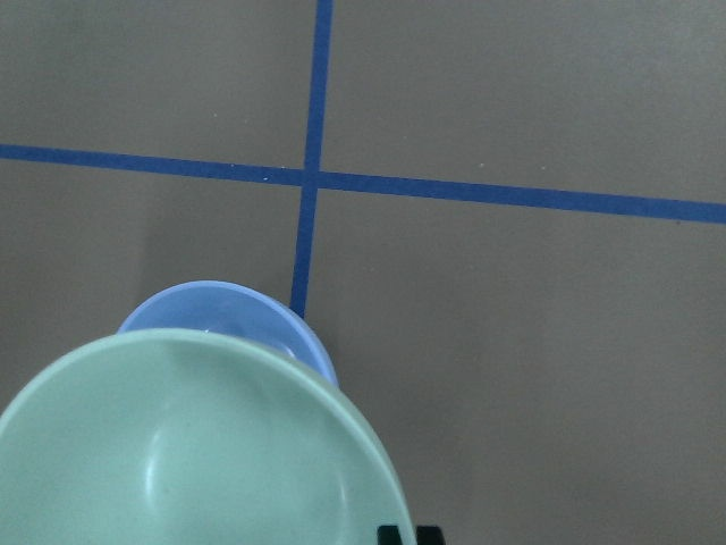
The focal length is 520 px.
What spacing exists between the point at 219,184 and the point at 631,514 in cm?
29.4

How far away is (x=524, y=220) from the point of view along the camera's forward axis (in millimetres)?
281

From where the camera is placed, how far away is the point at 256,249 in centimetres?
31.5

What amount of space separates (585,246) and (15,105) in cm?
37.5

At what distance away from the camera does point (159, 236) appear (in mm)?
330

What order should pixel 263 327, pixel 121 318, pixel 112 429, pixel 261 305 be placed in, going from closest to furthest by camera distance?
pixel 112 429 < pixel 261 305 < pixel 263 327 < pixel 121 318

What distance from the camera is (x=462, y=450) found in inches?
11.41

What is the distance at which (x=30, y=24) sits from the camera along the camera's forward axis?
35.0 centimetres

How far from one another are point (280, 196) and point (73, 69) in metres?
0.170

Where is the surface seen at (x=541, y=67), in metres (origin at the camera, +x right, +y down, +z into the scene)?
(0.095, -0.108, 0.278)

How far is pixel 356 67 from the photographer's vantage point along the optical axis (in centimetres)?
30.0

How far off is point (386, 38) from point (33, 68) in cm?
24.1

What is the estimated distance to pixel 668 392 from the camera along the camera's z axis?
0.266 m

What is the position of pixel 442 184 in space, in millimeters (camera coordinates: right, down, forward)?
(44, -48, 290)

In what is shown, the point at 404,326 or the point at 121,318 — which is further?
the point at 121,318

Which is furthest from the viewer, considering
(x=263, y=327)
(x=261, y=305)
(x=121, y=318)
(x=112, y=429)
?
(x=121, y=318)

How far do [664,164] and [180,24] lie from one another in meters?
0.290

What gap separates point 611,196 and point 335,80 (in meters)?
0.165

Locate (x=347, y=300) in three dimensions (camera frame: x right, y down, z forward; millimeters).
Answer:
(-9, 17, 303)

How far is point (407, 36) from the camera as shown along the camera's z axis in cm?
29.3

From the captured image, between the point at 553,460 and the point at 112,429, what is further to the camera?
the point at 553,460

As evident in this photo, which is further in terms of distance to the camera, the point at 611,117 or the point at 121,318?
the point at 121,318

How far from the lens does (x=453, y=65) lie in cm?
28.8
